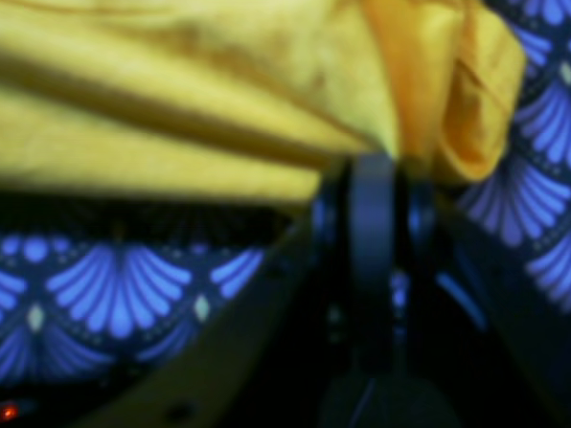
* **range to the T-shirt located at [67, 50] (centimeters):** 11.5
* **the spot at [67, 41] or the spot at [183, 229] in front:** spot at [67, 41]
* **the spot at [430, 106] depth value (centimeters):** 11.1
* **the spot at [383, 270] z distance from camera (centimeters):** 9.2
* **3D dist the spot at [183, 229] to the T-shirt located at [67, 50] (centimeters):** 4.5
